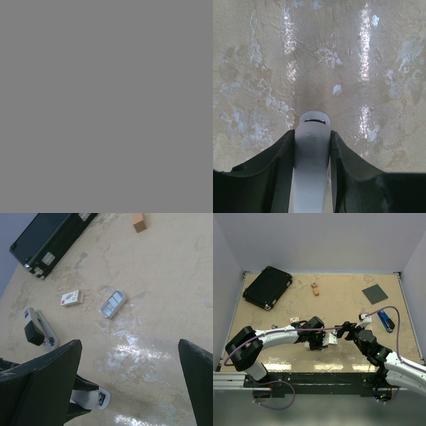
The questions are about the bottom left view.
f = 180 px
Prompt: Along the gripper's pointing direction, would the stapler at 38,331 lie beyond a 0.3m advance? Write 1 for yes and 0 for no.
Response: 0

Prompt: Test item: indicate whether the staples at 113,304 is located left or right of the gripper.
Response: Left, no doubt.

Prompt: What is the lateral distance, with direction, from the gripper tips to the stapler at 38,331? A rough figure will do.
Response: For the stapler at 38,331: 19cm to the left.

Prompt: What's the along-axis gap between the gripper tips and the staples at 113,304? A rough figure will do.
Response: Approximately 17cm.

